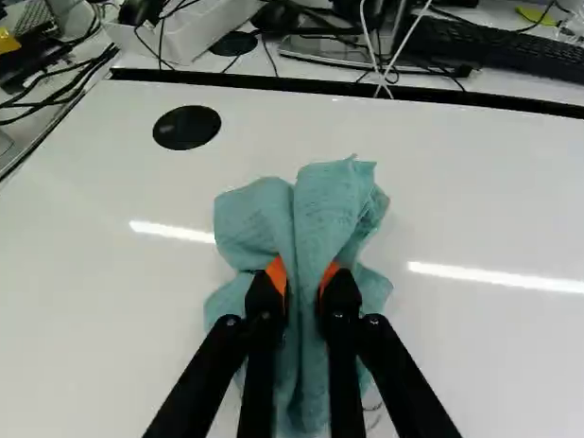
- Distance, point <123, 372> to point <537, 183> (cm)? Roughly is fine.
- Somewhere around 45 centimetres.
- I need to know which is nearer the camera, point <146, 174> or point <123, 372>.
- It looks like point <123, 372> is nearer.
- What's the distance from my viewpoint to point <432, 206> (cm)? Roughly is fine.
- 23 centimetres.
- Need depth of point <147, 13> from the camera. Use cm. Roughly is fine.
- Roughly 37 centimetres from the viewpoint.
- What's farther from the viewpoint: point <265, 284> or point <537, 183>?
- Point <537, 183> is further away.
